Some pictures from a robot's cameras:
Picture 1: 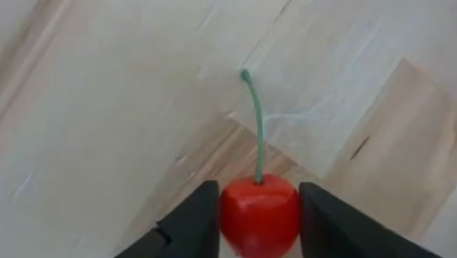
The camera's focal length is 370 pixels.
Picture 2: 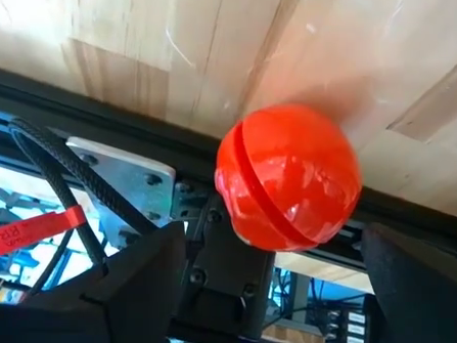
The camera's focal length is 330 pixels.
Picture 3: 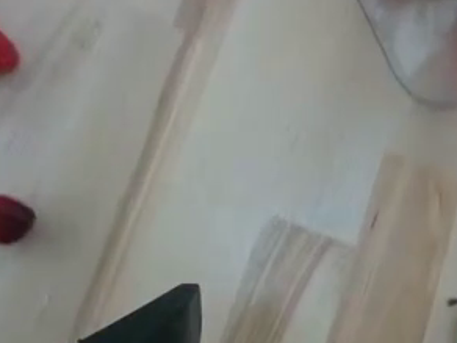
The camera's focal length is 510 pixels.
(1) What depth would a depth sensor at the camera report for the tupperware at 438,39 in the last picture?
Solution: 252mm.
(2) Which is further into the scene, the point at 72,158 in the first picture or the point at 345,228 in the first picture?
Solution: The point at 72,158 in the first picture.
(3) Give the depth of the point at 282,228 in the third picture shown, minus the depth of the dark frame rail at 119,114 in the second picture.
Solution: 62mm.
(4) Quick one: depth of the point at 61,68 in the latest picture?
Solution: 227mm.
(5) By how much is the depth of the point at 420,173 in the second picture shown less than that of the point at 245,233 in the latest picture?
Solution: 66mm.
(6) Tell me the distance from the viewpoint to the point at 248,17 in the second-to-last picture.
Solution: 106mm.
